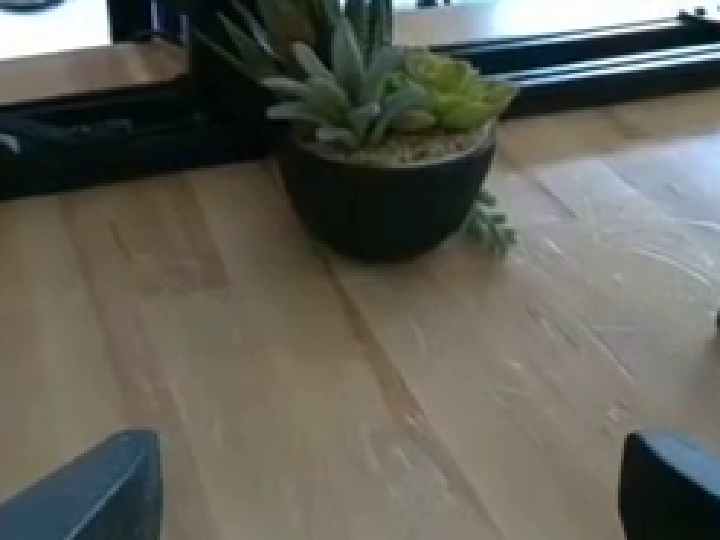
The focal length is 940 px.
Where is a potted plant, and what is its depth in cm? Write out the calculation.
Location: (390, 111)
Endpoints: (292, 201), (437, 55)
Size in the image = √((437 − 292)² + (201 − 55)²) = 206 px
Actual size ≈ 9.0 cm
Depth = focal length × actual size ÷ size in the image = 940 × 9.0 ÷ 206 = 41.1 cm
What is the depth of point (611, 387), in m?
0.365
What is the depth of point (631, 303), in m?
0.411
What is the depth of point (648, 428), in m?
0.347
